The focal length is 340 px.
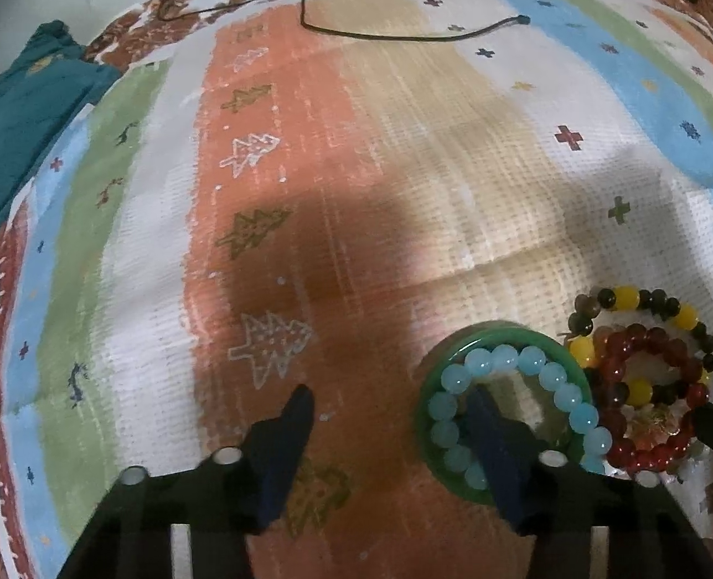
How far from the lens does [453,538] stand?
0.338 ft

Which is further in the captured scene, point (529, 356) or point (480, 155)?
point (480, 155)

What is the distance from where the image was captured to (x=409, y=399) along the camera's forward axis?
13.0 cm

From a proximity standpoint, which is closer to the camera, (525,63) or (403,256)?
(403,256)

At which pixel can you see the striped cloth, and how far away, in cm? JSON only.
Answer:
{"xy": [439, 165], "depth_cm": 16.7}

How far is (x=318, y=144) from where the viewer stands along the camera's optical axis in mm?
189

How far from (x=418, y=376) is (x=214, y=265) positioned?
4.53 inches

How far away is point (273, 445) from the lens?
8.2 cm

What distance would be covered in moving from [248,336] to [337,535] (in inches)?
3.73

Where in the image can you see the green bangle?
(500, 331)

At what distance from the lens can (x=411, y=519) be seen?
10.9 cm

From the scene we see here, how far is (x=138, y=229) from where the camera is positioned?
191 mm

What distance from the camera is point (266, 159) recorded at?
7.55 inches

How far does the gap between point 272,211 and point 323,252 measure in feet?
0.133

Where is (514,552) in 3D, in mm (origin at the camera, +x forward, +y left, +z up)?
(96, -61, -106)

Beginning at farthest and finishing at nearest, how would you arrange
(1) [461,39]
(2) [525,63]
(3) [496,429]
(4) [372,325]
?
(1) [461,39] > (2) [525,63] > (4) [372,325] > (3) [496,429]

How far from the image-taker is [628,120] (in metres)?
0.160

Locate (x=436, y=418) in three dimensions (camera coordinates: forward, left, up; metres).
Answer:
(0.118, -0.029, -0.048)

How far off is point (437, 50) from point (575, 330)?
227 mm

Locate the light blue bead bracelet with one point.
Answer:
(516, 365)
